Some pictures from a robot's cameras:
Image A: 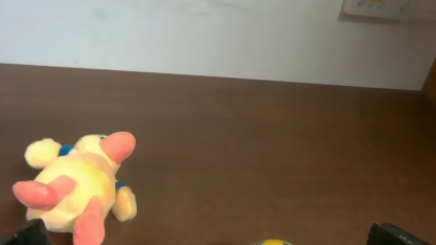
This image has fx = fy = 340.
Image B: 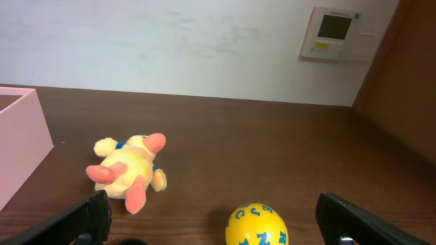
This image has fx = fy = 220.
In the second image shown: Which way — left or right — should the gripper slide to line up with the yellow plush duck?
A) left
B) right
A
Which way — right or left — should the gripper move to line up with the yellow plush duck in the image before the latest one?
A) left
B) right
A
